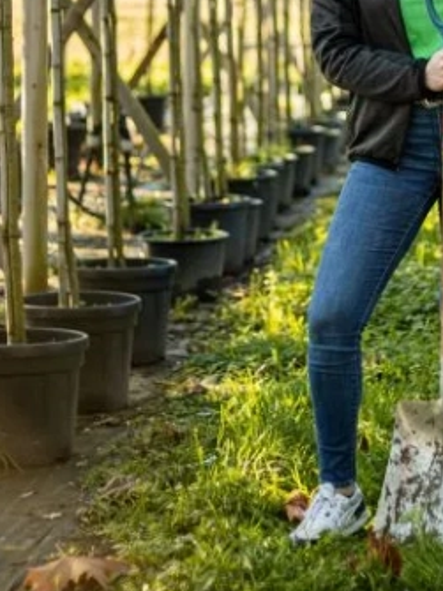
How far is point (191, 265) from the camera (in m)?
9.039
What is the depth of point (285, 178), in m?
12.828
